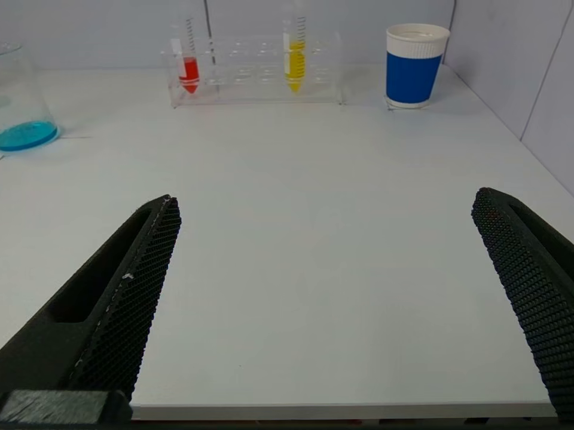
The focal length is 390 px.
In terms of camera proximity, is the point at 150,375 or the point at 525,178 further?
the point at 525,178

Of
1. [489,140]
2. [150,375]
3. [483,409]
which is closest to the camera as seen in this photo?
[483,409]

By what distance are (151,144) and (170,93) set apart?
118 mm

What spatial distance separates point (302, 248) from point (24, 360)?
0.817 ft

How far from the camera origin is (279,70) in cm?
59.6

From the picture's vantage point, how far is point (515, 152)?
0.419 m

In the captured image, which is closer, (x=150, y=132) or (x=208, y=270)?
(x=208, y=270)

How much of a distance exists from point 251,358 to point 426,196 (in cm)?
22.3

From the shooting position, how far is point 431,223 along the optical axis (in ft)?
1.081

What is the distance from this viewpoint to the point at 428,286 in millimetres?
274

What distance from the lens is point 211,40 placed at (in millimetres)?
657

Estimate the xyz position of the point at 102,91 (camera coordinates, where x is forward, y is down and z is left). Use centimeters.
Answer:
(60.0, -18.8, 28.1)

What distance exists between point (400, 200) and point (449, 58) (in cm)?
41.8

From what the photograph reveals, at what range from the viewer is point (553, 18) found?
37.7cm

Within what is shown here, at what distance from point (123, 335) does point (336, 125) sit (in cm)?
43.2

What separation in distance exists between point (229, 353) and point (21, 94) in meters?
0.376

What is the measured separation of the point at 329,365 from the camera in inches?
9.04

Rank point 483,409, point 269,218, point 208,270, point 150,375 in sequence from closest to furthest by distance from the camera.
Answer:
point 483,409 → point 150,375 → point 208,270 → point 269,218

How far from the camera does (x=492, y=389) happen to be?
21.3 cm

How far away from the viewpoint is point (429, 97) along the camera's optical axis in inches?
20.24

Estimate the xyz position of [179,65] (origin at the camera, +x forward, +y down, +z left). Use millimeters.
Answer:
(523, -198, 143)

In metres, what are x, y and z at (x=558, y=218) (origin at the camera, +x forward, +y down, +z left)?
(0.328, 0.003, -0.235)

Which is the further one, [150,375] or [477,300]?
[477,300]
